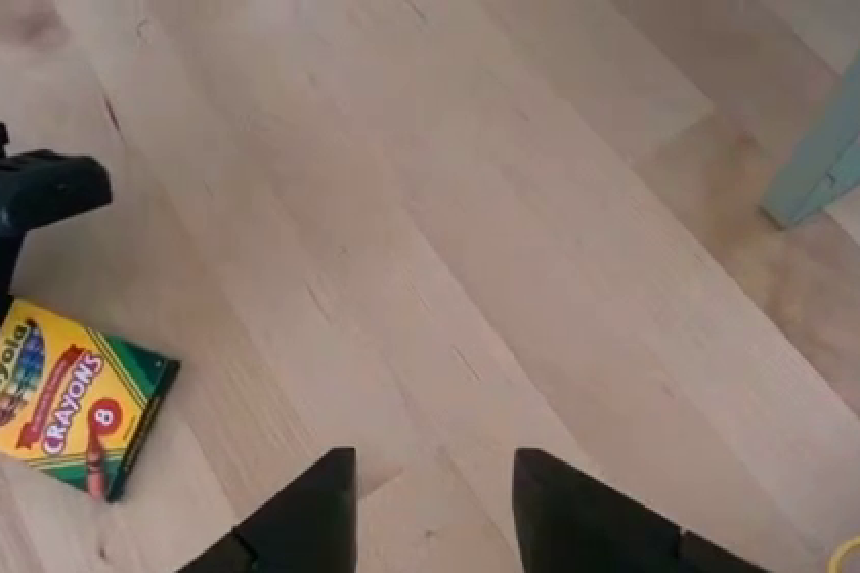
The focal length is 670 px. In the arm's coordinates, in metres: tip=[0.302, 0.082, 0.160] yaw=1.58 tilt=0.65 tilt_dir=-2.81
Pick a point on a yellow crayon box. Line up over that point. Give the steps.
Yellow crayon box: at (58, 391)
Where the gripper would land: (505, 514)
Error right in the picture: about -0.209 m
Error up in the picture: about 0.058 m
Picture right, in the arm's axes = (cos(yaw), sin(yaw)) = (cos(1.58), sin(1.58)) = (-0.009, 1.000)
Picture up, in the arm's axes = (-sin(yaw), cos(yaw)) = (-1.000, -0.009)
Move = error right * picture right + error up * picture up = -0.209 * (-0.009, 1.000) + 0.058 * (-1.000, -0.009) = (-0.056, -0.210) m
Goal = tip + move = (0.302, 0.082) + (-0.056, -0.210) = (0.246, -0.128) m
Distance to move = sqrt((-0.056)^2 + (-0.210)^2) = 0.217 m
Lined up before moving (within 0.02 m)? 0.217 >= 0.02, so no
